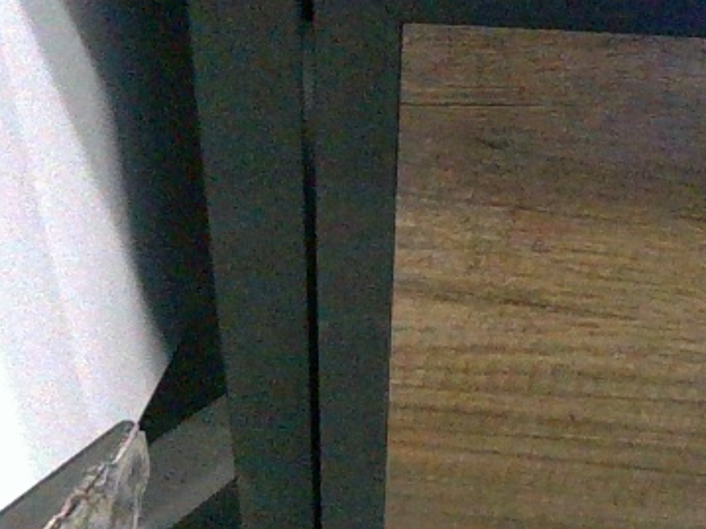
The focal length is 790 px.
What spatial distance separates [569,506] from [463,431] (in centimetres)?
6.6

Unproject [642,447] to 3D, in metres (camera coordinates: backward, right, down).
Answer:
(-0.332, 0.125, 0.079)

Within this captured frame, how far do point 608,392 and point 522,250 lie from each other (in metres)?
0.08

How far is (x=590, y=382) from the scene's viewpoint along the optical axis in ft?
1.05

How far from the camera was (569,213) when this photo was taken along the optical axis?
11.18 inches

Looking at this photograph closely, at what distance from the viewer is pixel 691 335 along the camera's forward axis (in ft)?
0.99

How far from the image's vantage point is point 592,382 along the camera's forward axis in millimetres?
320

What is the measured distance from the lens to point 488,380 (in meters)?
0.33

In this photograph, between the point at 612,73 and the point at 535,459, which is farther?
the point at 535,459

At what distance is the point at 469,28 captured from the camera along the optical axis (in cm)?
25.3

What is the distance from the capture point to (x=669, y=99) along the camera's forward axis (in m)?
0.26

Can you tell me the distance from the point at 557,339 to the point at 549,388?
0.03 meters

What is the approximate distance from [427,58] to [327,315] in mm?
105

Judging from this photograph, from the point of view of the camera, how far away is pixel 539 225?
287mm

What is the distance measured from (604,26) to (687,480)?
0.21m

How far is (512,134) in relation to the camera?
272mm

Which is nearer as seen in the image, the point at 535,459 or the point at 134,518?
the point at 134,518

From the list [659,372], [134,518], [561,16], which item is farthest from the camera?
[659,372]

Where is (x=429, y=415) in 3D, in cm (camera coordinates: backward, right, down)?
(-33.7, 3.3, 6.6)

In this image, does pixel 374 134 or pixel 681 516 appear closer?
pixel 374 134

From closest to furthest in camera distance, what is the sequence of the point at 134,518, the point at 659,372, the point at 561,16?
the point at 134,518
the point at 561,16
the point at 659,372

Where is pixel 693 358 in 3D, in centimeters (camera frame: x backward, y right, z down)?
(-30.7, 13.7, 3.8)

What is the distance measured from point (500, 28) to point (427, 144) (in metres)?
0.05
